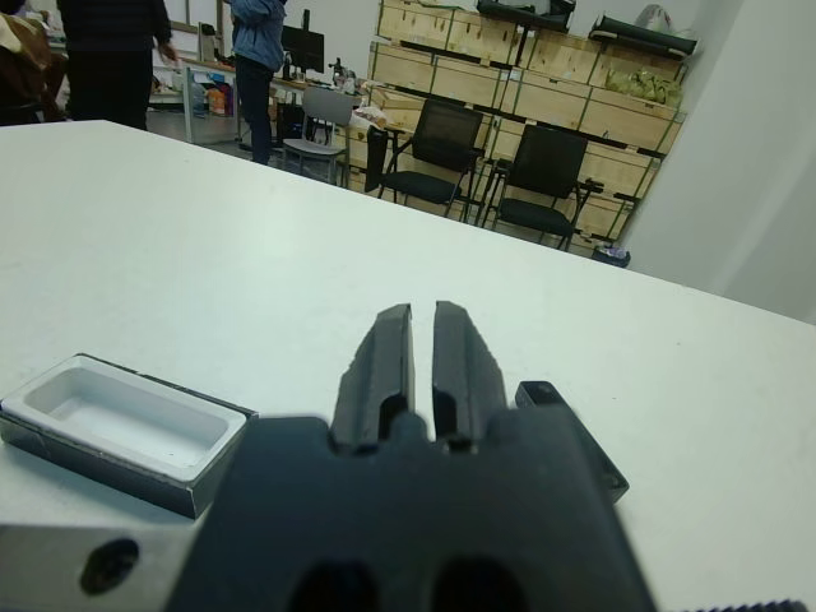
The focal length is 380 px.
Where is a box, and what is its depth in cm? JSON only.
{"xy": [151, 439], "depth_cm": 18.5}
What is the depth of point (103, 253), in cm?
32.9
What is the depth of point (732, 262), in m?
2.195
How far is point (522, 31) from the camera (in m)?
2.334
